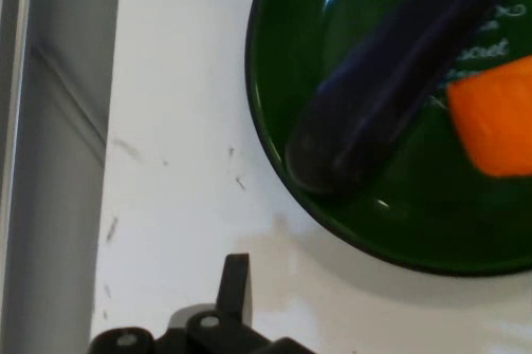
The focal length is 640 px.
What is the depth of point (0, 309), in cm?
50.7
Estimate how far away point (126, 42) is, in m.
0.416
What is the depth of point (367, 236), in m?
0.329
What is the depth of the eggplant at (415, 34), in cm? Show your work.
True span: about 4.1 cm
Endpoints: (388, 14), (453, 62)
Span in the image = sqrt((453 - 388)^2 + (62 - 14)^2) = 81 px
Distance = focal length * true span / span in the image = 640 * 4.1 / 81 = 32.4 cm
